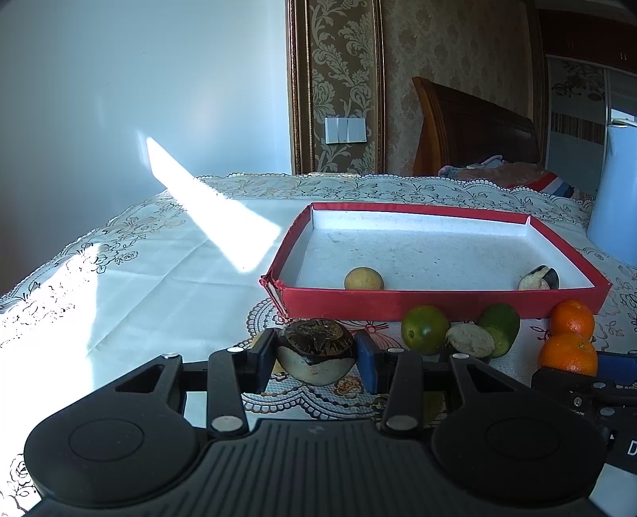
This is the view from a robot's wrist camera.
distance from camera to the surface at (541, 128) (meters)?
2.117 m
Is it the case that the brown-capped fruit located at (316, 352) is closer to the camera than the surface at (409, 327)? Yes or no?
Yes
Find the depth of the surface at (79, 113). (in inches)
21.4 in
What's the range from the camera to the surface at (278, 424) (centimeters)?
5.9 cm
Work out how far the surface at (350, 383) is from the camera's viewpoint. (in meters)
0.170 m
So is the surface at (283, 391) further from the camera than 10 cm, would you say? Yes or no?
Yes
